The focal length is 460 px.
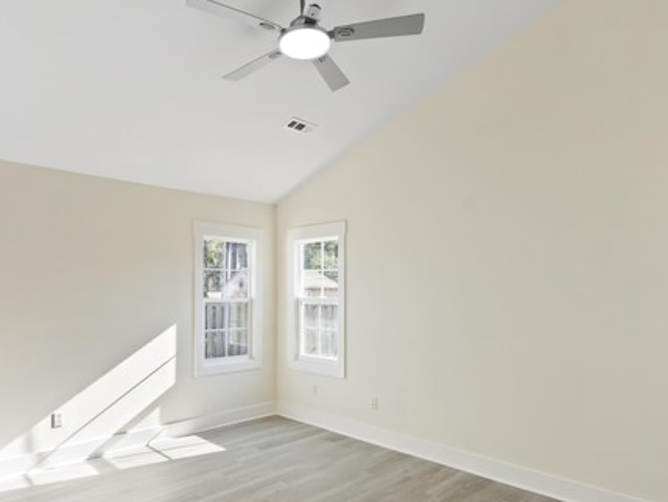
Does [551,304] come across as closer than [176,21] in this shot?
No

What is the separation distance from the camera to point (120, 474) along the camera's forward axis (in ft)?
11.6

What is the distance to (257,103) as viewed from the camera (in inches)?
151

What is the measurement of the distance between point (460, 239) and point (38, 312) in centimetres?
363

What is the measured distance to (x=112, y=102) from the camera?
337cm

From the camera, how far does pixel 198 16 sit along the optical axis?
2.90 metres

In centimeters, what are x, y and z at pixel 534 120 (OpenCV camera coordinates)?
(153, -99, 373)

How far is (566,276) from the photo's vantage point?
3.49m

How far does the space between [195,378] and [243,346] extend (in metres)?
0.77

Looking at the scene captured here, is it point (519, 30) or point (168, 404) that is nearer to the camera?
point (519, 30)

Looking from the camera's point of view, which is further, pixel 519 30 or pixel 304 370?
pixel 304 370

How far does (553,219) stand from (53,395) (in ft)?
14.0

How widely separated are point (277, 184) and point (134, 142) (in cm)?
175

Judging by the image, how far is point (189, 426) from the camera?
15.1 ft

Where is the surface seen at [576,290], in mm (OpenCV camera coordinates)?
(1732, 294, 3437)

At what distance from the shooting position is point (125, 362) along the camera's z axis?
417 centimetres

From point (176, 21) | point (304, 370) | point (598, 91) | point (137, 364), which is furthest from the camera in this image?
point (304, 370)

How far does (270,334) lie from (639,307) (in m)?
3.69

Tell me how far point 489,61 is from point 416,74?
597 millimetres

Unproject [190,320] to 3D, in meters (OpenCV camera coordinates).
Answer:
(-1.53, 0.74, 4.74)

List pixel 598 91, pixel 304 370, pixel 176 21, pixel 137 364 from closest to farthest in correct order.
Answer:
pixel 176 21, pixel 598 91, pixel 137 364, pixel 304 370

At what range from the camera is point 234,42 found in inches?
125

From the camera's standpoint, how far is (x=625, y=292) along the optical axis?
10.6ft
